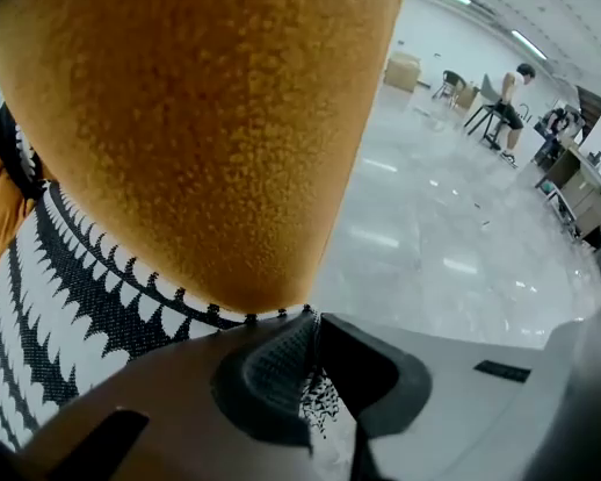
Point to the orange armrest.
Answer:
[196,107]

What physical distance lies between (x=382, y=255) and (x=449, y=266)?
272 millimetres

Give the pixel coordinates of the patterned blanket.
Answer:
(69, 293)

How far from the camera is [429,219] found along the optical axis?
1.980 ft

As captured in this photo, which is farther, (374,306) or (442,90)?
(442,90)

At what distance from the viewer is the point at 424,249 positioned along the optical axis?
527mm

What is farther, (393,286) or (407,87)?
(407,87)

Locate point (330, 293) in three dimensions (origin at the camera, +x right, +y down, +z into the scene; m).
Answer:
(0.076, 0.138, 0.444)

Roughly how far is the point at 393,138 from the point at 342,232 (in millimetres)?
881

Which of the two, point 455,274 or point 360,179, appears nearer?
point 455,274

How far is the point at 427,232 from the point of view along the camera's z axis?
0.566 metres

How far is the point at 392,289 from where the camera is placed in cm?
45.3

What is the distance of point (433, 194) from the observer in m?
0.685

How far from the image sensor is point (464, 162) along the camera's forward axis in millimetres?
927

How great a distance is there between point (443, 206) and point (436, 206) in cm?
5.1

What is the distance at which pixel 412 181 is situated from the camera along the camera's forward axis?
0.716 meters

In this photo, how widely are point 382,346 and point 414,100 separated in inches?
116.56

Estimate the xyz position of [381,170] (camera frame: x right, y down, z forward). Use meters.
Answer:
(0.379, -0.331, 0.737)

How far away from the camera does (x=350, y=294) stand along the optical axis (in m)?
0.444
